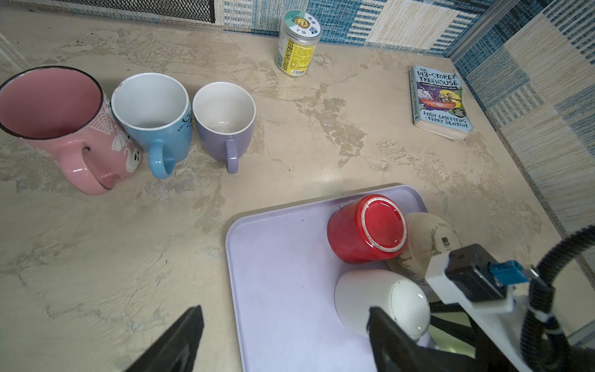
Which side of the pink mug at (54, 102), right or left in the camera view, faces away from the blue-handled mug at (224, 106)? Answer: Left
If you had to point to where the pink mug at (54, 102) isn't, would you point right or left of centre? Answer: Right
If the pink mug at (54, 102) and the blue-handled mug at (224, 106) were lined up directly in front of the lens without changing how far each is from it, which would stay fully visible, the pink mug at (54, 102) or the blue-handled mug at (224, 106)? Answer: The pink mug
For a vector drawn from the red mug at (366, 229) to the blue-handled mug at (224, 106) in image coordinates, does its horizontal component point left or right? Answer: Left
